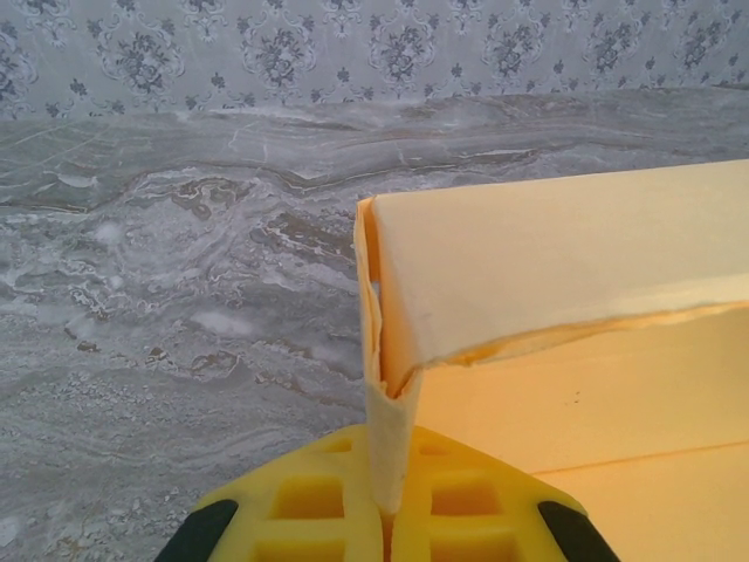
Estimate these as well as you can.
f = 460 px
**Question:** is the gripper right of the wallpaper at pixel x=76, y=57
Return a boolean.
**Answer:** true

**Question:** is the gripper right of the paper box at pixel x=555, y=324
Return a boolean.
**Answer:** false

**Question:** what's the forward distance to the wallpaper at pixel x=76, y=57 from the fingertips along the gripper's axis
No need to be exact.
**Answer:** approx. 0.35 meters

